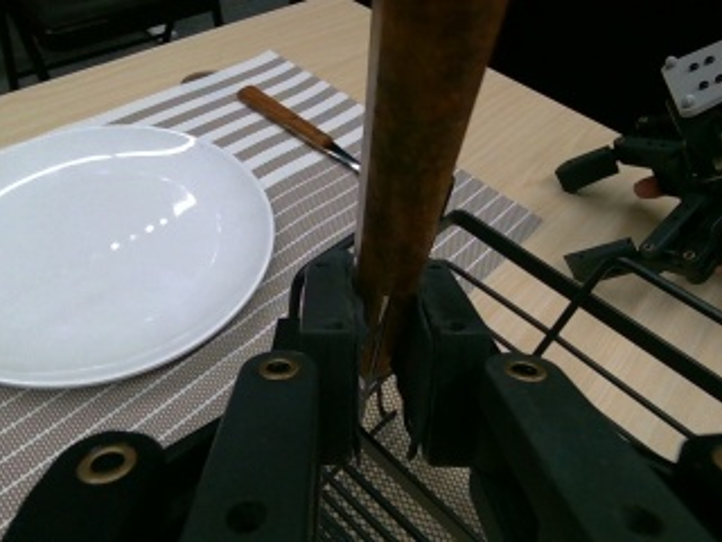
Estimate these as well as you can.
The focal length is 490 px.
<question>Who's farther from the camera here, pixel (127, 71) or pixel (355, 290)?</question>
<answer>Pixel (127, 71).</answer>
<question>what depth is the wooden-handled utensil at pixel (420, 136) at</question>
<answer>Approx. 0.059 m.</answer>
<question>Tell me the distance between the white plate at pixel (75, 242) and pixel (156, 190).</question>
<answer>Approx. 0.062 m.</answer>
